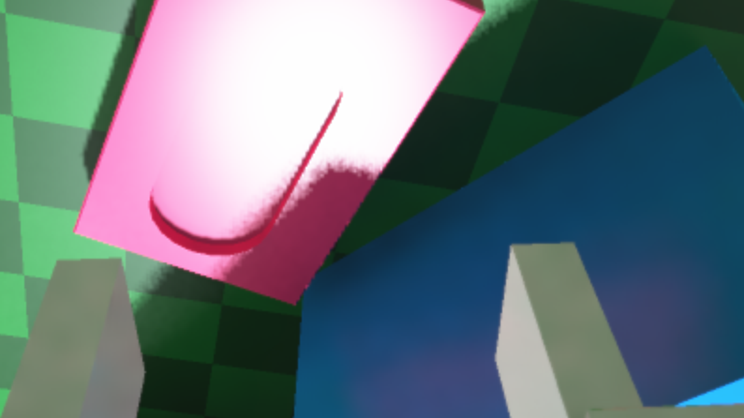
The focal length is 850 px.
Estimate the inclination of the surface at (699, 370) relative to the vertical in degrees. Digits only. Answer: 0
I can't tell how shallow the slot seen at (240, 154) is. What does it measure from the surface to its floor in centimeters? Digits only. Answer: 0.3
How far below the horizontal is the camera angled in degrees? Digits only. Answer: 48
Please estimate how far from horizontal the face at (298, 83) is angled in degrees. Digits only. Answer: 0
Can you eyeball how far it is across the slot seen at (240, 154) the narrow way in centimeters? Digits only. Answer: 2.5
